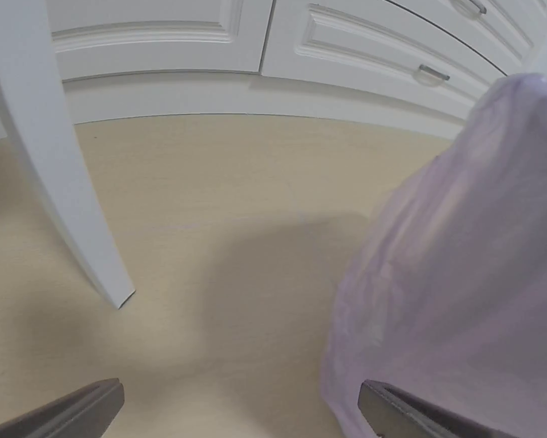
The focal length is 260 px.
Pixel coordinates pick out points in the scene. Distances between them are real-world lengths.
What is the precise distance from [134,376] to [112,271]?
90mm

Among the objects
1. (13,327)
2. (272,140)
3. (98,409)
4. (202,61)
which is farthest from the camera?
(272,140)

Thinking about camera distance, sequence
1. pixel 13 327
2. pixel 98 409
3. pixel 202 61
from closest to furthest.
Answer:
pixel 98 409 → pixel 13 327 → pixel 202 61

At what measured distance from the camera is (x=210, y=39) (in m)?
0.358

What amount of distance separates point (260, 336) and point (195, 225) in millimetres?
144

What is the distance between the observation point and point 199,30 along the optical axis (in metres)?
0.342

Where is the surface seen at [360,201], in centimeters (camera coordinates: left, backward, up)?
(-13.4, -40.0, 2.9)

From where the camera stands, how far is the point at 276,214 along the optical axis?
33.4 cm

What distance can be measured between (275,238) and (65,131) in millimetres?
242

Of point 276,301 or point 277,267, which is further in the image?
point 277,267

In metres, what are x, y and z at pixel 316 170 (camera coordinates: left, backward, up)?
(-0.069, -0.423, 0.079)

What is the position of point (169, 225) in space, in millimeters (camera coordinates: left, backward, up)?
(117, -282, -5)

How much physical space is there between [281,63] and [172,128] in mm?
216

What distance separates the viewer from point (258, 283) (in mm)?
262

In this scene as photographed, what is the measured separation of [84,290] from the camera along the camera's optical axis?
20.5 centimetres

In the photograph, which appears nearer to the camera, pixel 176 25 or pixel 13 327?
pixel 13 327

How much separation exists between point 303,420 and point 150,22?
0.509m

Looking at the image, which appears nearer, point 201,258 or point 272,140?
point 201,258

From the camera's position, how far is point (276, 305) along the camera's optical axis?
9.88 inches

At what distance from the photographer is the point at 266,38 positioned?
386 mm

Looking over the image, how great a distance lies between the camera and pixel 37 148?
3.32 inches

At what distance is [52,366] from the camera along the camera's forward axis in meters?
0.151

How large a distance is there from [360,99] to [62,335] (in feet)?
2.106
